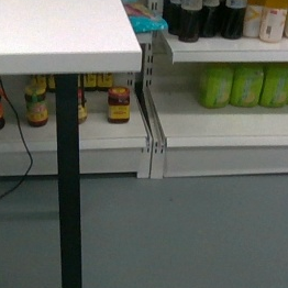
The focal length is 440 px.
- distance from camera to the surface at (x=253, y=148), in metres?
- It's 1.462 metres away.
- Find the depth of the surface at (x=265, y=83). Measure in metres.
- 1.554 metres from the camera.
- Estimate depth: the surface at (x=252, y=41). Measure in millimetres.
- It's about 1402 millimetres away.
